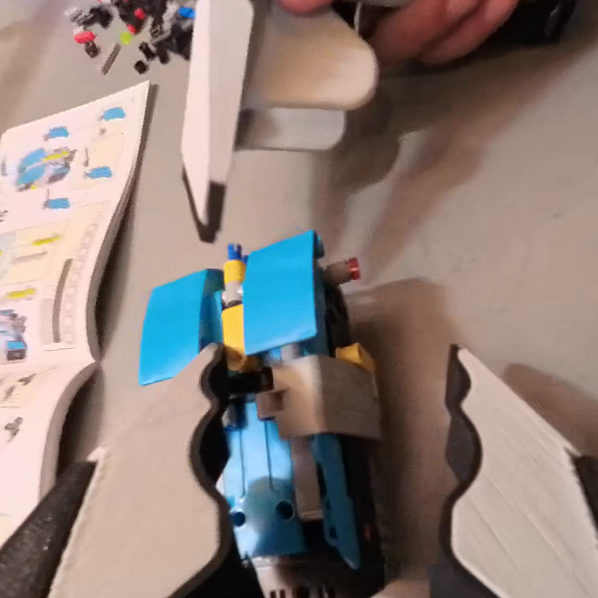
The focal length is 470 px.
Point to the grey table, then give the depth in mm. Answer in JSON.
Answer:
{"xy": [511, 225], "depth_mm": 191}

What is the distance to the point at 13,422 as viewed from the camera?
0.231 meters

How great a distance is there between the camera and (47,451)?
8.57 inches

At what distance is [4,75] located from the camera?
426 mm

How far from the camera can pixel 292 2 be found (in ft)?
0.541

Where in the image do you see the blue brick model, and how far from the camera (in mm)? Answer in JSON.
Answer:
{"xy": [281, 310], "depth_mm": 147}

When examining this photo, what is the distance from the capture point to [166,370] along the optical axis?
15.5 centimetres

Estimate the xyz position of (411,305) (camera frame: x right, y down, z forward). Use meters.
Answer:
(0.047, 0.005, 0.194)

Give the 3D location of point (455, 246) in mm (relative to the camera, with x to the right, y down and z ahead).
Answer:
(66, -19, 197)

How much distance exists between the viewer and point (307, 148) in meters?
0.212

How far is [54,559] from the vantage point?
6.8 cm

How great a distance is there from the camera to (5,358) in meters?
0.272

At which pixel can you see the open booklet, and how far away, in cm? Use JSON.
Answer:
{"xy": [28, 256], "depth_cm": 29.3}
